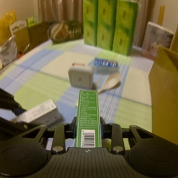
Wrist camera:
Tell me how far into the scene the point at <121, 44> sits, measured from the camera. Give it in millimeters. 408
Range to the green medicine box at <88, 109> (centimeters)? 12.5
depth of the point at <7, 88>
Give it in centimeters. 26.9
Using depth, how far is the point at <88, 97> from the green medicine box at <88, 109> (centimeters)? 2.0
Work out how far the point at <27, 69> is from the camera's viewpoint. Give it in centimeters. 34.7
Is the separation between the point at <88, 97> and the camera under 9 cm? No.
